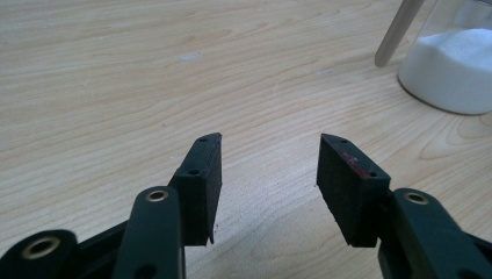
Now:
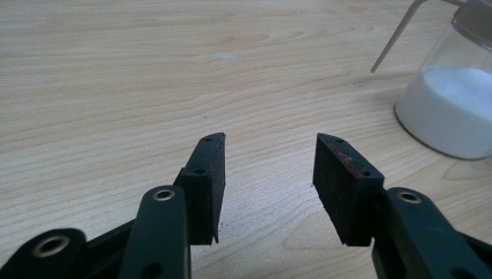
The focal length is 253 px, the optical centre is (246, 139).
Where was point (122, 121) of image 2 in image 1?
[72, 141]
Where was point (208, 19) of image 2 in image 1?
[166, 20]
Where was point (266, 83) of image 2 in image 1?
[229, 80]
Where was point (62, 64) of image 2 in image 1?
[4, 86]
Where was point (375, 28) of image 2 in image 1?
[342, 11]
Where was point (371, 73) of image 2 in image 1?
[340, 58]
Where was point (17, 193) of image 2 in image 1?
out of view
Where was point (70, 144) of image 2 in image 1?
[11, 174]
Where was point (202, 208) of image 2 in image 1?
on the gripper
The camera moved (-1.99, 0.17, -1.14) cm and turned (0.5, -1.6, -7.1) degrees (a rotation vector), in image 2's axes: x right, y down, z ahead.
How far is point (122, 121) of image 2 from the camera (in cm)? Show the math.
Match in image 1: (72, 141)
Lens distortion: small
Without the rotation = (72, 141) rotated by (-0.5, 1.6, 7.1) degrees = (83, 122)
Shift in x = 83 − 122 = -39 px
Pixels from centre = 83 − 246 = -163 px
Depth = (focal length × move right − pixels from centre × move ahead) ÷ shift = (253 × (-1.99) − (-163) × (-1.14)) ÷ (-39) = (-503.47 − 185.82) ÷ (-39) = -689.29 ÷ (-39) = 17.7 cm
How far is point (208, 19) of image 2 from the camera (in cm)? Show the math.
Match in image 1: (166, 20)
Lens distortion: small
Without the rotation = (166, 20) rotated by (-0.5, 1.6, 7.1) degrees = (189, 15)
Shift in x = 189 − 208 = -19 px
Pixels from centre = 189 − 246 = -57 px
Depth = (focal length × move right − pixels from centre × move ahead) ÷ shift = (253 × (-1.99) − (-57) × (-1.14)) ÷ (-19) = (-503.47 − 64.98) ÷ (-19) = -568.45 ÷ (-19) = 29.9 cm
